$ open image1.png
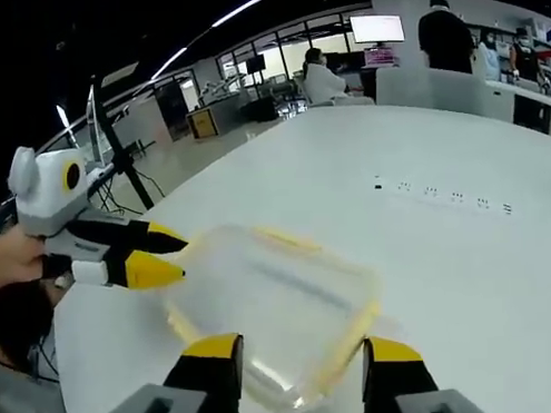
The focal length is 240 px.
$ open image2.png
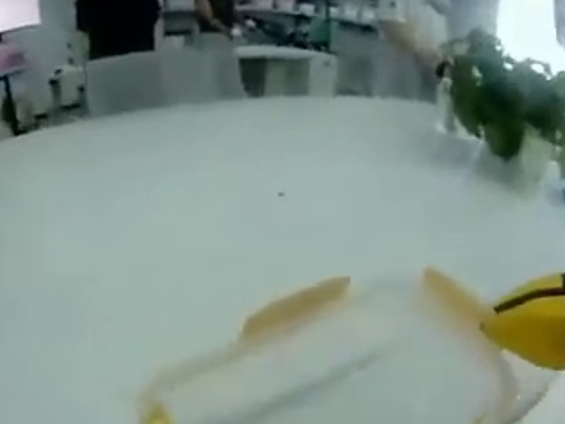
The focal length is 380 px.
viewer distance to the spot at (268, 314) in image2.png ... 0.301 m
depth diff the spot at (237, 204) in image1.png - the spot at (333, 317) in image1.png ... 0.252 m
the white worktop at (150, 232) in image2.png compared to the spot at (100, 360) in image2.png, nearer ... the spot at (100, 360) in image2.png
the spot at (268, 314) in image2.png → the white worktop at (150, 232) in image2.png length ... 0.181 m
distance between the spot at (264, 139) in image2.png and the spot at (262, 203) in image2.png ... 0.278 m
